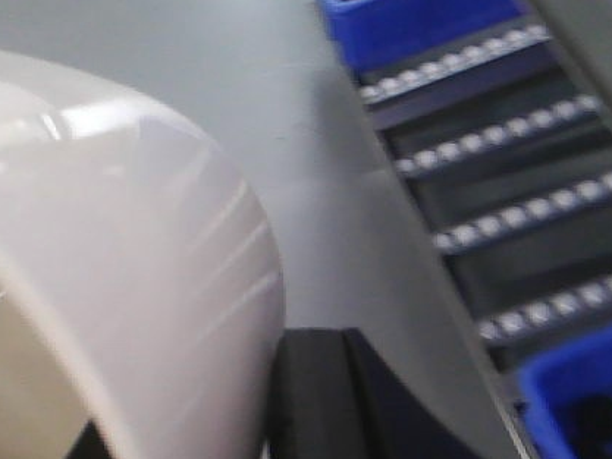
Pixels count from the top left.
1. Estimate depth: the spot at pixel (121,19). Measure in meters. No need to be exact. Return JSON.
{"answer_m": 1.8}
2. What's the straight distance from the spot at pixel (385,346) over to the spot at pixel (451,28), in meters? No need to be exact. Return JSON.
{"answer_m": 0.6}
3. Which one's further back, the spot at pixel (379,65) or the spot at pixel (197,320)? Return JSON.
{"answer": "spot at pixel (379,65)"}
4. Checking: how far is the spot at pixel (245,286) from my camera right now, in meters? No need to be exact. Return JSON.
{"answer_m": 0.1}
